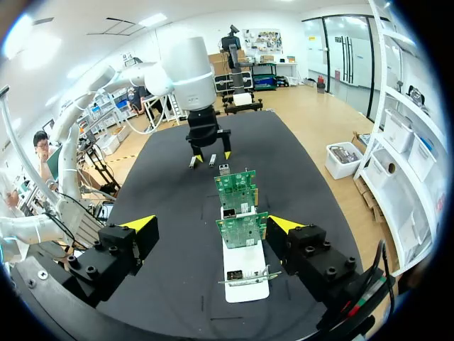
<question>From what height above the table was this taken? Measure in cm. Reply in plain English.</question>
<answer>It's 31.1 centimeters up.</answer>
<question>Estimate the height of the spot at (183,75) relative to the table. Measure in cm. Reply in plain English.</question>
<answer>It's 28.8 centimeters up.</answer>
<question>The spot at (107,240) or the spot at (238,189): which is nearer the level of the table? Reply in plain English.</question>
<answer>The spot at (238,189) is lower.</answer>
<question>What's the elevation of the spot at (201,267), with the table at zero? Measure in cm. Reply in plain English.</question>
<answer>Its height is 0.0 centimeters.</answer>
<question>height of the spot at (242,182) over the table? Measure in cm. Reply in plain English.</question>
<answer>Its height is 12.9 centimeters.</answer>
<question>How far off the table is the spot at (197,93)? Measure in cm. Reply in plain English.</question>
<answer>It's 23.8 centimeters up.</answer>
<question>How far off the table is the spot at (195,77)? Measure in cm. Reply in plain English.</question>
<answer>It's 27.6 centimeters up.</answer>
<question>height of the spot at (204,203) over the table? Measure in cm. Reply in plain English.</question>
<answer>It's 0.0 centimeters up.</answer>
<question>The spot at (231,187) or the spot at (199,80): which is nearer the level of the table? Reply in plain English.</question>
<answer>The spot at (231,187) is lower.</answer>
